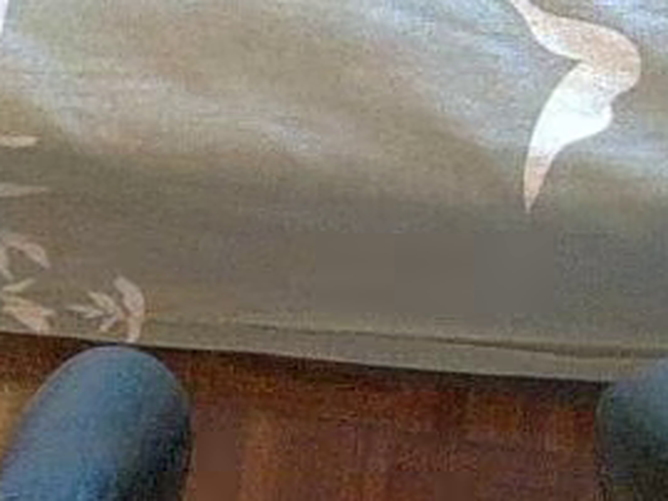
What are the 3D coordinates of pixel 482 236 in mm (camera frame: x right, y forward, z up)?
(48, 327, 4)

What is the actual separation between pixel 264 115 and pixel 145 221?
2.94 inches

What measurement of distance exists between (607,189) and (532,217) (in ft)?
0.078

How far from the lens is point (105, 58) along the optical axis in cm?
31.6

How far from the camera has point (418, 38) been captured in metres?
0.300

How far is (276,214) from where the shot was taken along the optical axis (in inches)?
13.33

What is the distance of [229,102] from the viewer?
31.4 cm

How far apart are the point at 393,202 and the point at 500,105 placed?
4.5 centimetres

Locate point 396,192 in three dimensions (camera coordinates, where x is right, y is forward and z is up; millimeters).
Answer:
(19, 318, 17)

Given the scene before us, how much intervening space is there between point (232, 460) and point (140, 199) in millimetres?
375

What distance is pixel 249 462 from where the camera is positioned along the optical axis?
684 mm

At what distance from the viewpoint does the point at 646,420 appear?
0.310 feet

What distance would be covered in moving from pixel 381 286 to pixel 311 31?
0.106 m

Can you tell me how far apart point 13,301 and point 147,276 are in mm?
89

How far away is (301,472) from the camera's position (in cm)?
67.9

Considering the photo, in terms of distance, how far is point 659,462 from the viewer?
9.1 cm

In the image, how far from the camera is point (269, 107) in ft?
1.026

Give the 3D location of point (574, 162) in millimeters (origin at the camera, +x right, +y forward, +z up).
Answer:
(71, 303, 25)
